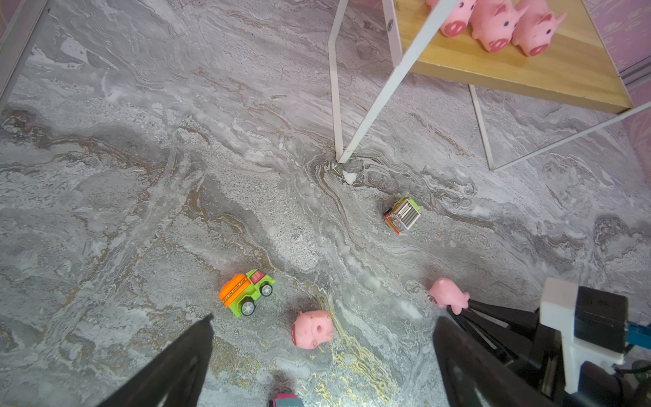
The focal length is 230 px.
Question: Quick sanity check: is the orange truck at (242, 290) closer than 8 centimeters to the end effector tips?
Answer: No

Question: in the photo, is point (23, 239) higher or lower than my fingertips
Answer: Higher

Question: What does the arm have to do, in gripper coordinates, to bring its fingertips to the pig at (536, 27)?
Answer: Right by 18.8 centimeters, up by 12.4 centimeters and forward by 17.9 centimeters

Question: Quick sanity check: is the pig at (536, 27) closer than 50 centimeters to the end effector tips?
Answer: Yes

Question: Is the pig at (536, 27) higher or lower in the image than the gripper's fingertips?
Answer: Higher

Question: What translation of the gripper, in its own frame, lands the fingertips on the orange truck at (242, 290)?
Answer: Left by 7.9 centimeters, down by 8.7 centimeters and forward by 10.0 centimeters

